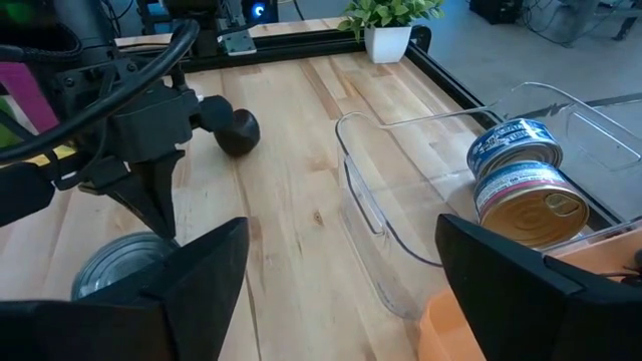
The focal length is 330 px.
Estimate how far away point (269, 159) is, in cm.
41.3
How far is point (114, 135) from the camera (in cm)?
21.5
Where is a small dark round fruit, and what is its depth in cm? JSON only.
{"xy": [239, 135], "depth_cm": 38.5}
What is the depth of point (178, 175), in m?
0.39
